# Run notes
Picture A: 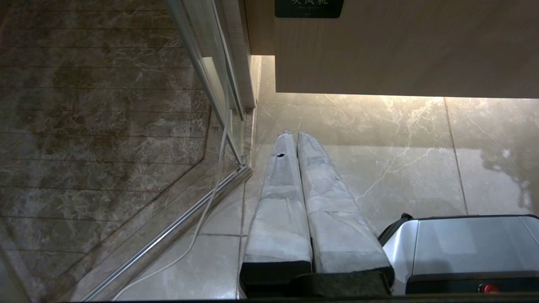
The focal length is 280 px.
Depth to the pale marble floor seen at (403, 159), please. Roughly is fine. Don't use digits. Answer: thirty inches
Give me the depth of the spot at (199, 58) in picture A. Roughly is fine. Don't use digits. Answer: thirteen inches
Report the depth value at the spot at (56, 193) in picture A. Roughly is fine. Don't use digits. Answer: twenty-seven inches
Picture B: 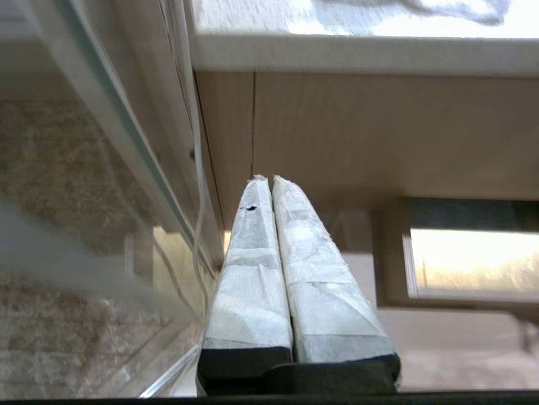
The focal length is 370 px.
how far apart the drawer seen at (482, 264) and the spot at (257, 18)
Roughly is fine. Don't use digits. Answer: thirty-two inches
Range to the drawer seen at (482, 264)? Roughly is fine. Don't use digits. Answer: thirty-four inches
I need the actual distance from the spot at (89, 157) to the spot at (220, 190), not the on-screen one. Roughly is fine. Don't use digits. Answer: twenty-five inches
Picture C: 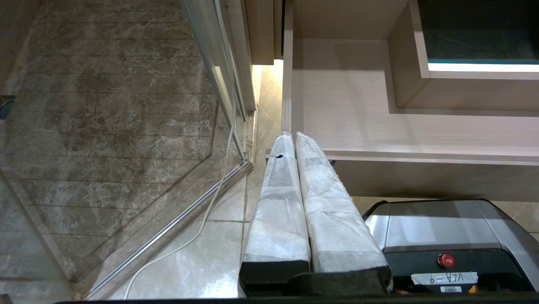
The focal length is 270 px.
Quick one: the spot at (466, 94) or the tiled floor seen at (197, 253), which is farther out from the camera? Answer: the tiled floor seen at (197, 253)
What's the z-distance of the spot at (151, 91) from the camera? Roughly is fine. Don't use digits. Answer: thirty-five inches
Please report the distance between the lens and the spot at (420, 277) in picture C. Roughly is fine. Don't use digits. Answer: twenty inches
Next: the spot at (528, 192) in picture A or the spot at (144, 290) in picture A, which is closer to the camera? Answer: the spot at (144, 290) in picture A
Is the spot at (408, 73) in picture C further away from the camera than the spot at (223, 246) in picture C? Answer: no
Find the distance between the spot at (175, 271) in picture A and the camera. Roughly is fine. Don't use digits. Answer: twenty-five inches
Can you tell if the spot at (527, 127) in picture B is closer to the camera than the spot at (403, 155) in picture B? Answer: yes
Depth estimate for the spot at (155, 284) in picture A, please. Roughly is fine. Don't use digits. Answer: twenty-five inches
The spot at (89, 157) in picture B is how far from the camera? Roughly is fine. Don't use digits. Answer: forty-one inches
